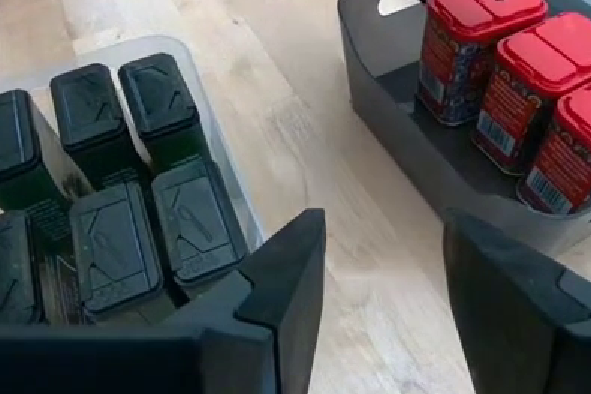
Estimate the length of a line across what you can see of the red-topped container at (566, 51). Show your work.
Actual span ≈ 10.0 cm
Edges: (477, 145), (589, 21)
Span in the image = √((589 − 477)² + (145 − 21)²) = 167 px
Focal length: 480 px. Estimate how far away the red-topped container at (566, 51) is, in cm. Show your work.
Distance = focal length × actual span ÷ span in the image = 480 × 10.0 ÷ 167 = 28.7 cm
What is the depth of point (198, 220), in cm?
20.3
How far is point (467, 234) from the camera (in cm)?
8.9
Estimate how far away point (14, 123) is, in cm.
23.8
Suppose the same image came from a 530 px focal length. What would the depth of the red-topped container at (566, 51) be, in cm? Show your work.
Distance = focal length × actual span ÷ span in the image = 530 × 10.0 ÷ 167 = 31.7 cm
